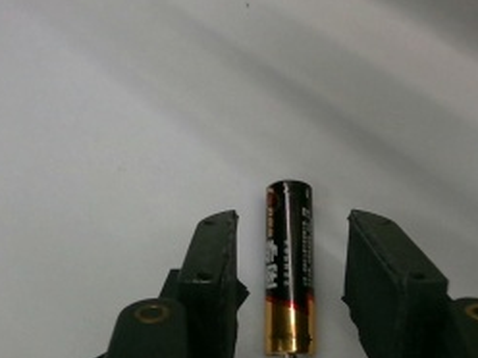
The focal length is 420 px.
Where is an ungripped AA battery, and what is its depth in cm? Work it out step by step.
Location: (290, 270)
Opposite edges: (266, 269), (313, 269)
Size in pixels = 313 - 266 = 47 px
Real size: about 1.3 cm
Depth = focal length * real size / size in pixels = 420 * 1.3 / 47 = 11.6 cm
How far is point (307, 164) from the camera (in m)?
0.138
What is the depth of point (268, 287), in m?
0.118
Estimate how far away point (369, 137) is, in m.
0.140
